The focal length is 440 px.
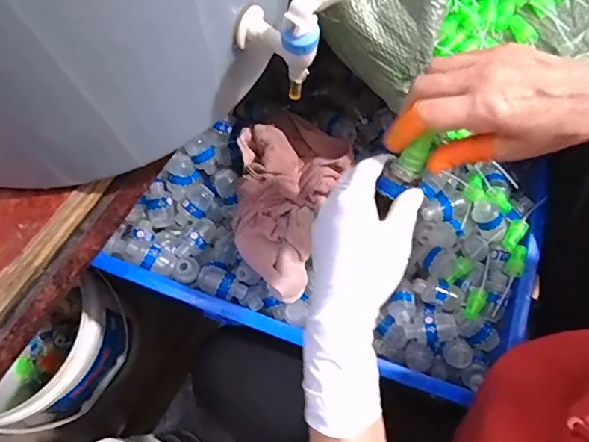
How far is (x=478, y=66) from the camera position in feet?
0.959

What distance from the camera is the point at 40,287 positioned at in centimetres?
37.8

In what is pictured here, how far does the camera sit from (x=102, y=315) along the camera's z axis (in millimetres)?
689

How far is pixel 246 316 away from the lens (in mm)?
479

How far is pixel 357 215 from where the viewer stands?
303mm

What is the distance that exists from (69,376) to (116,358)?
0.124 metres

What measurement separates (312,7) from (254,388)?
374 millimetres

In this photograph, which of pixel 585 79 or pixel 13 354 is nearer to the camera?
pixel 585 79

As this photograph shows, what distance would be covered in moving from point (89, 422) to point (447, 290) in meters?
0.641

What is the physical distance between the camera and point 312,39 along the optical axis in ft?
0.939

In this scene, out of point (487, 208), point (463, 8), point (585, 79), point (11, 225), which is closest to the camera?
point (585, 79)

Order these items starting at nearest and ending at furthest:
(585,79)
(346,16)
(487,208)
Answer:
(585,79)
(346,16)
(487,208)

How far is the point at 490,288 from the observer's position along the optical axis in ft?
1.667

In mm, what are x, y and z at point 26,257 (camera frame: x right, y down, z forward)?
(-214, 29, 352)

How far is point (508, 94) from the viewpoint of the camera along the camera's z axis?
0.275 metres

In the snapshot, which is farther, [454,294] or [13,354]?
[454,294]

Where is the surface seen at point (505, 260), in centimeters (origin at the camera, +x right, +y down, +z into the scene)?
(24.8, 4.7, 51.8)

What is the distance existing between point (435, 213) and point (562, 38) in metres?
0.226

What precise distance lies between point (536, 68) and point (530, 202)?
29.1cm

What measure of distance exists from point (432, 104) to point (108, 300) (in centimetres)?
63.7

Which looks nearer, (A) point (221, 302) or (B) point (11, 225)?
(B) point (11, 225)

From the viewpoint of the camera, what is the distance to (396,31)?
0.398 meters

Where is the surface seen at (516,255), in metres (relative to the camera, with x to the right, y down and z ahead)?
(0.257, 0.040, 0.511)
